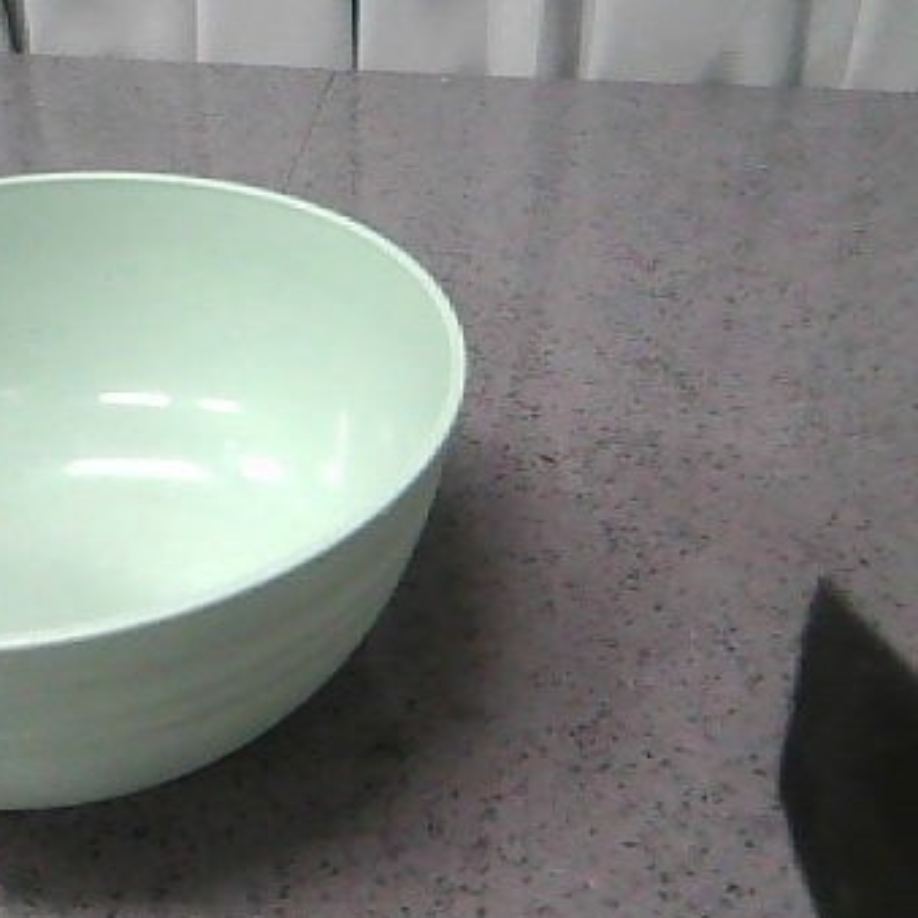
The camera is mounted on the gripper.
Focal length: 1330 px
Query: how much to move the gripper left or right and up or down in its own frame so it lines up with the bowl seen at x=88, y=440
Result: 84 mm left; 89 mm down
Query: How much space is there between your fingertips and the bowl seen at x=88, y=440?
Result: Roughly 303 mm
